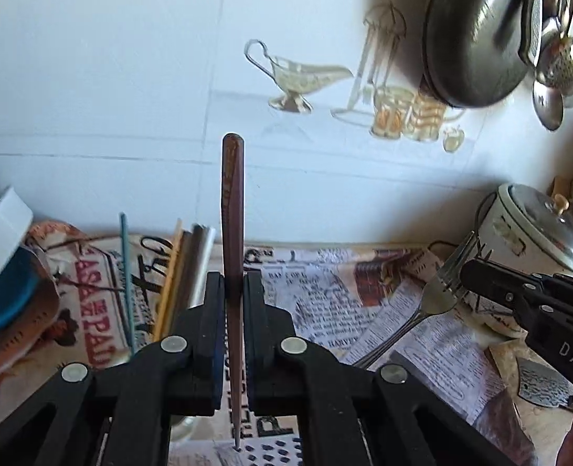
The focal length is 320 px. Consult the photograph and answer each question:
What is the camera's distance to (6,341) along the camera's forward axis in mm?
254

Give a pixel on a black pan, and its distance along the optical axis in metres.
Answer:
(476,30), 0.263 metres

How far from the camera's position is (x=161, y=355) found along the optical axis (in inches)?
2.74

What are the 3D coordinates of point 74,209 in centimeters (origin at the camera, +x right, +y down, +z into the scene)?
(-28.7, -2.6, 37.0)

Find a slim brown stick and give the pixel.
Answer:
[232,198]

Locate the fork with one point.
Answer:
(442, 290)

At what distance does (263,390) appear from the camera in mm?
66

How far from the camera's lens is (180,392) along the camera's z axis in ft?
0.210

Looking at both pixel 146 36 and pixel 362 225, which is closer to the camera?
pixel 146 36

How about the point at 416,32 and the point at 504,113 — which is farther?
the point at 504,113

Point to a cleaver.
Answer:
(544, 382)

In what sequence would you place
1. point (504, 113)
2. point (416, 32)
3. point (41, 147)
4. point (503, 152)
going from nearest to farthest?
point (41, 147), point (416, 32), point (504, 113), point (503, 152)

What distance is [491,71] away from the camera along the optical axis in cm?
31.2

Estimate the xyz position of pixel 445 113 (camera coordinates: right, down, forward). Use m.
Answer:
(0.245, -0.168, 0.418)

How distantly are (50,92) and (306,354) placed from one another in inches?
14.78

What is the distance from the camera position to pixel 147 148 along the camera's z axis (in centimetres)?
34.7

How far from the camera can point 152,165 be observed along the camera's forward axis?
0.363 metres

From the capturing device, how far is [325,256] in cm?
48.8

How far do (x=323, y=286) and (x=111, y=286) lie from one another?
1.048ft

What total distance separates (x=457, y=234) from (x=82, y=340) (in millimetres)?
681

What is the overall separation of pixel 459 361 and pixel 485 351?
6.7 cm
